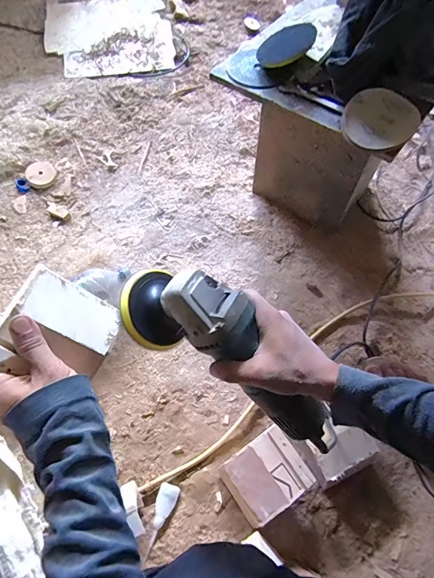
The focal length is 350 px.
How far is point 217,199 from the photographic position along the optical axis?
2.718 feet

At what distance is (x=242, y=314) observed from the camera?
0.355 metres

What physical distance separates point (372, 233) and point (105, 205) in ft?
2.069

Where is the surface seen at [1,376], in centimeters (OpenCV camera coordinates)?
(-18.7, 7.6, 30.7)

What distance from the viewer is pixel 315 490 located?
0.589m

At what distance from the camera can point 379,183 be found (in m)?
0.872

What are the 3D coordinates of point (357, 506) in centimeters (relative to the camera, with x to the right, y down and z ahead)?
(23.0, 35.8, 58.3)

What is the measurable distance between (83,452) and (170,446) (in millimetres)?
372

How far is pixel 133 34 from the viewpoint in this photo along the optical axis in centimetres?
105.8

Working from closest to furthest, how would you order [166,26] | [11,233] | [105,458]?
[105,458] < [11,233] < [166,26]

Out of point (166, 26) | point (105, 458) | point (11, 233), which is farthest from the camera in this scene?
point (166, 26)

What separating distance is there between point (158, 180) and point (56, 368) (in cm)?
65.5

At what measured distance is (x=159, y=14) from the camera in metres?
1.103

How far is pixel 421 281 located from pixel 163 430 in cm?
61.9

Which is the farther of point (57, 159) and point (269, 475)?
point (57, 159)

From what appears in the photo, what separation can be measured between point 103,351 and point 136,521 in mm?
282

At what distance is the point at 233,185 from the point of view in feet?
2.810

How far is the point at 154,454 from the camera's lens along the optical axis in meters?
0.614

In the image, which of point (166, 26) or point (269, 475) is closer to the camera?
point (269, 475)

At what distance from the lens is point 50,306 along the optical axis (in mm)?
345

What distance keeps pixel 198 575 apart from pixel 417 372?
55.1cm

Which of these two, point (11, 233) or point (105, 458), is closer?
point (105, 458)

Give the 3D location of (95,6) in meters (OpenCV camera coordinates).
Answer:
(-0.380, -0.883, 1.108)
